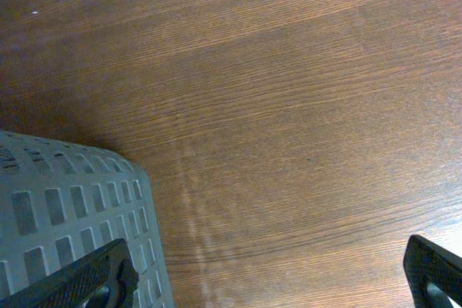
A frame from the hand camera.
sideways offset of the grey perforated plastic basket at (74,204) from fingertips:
left: 15.1 centimetres
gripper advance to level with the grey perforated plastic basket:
10.3 centimetres
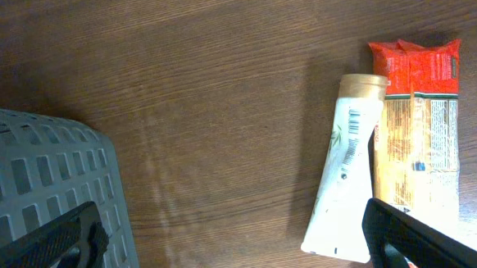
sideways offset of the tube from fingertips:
right: 11.7 centimetres
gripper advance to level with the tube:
14.6 centimetres
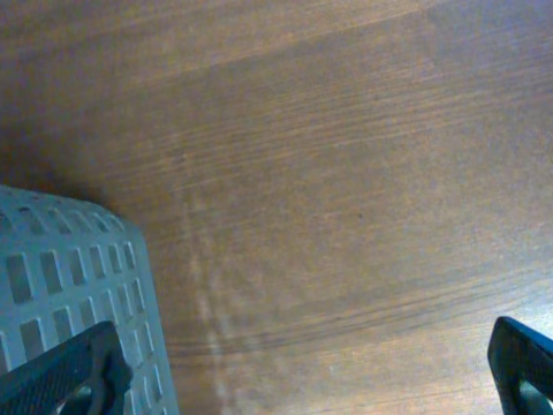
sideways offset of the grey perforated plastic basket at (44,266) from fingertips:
left: 15.2 centimetres
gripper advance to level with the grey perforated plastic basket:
10.6 centimetres
